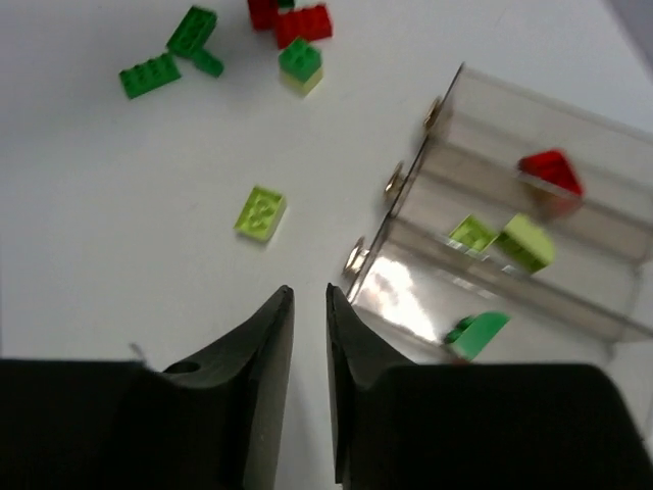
Listing the red lego near (309, 22) and the dark green lego near (157, 71) by position from left to right, someone accidentally reversed the order. Which ended up last, the dark green lego near (157, 71) or the red lego near (309, 22)?
the dark green lego
Which direction should the red lego near (309, 22) be nudged, right or left, to bring it sideways toward the dark green lego near (157, 71) in the picture?
left
